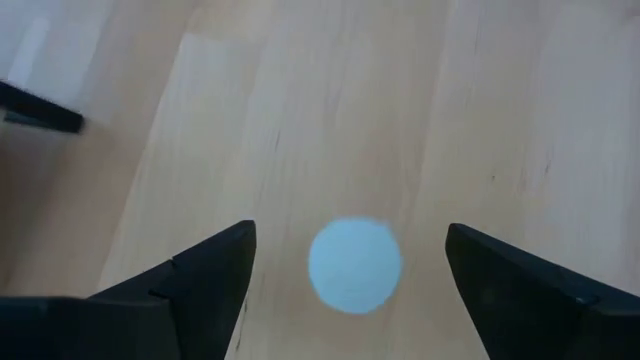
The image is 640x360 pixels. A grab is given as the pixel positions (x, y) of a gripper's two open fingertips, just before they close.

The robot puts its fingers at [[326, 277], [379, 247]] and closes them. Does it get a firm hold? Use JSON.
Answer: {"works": false, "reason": "too_narrow"}

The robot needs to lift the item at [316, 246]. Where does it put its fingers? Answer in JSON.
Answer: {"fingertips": [[296, 293], [408, 231]]}

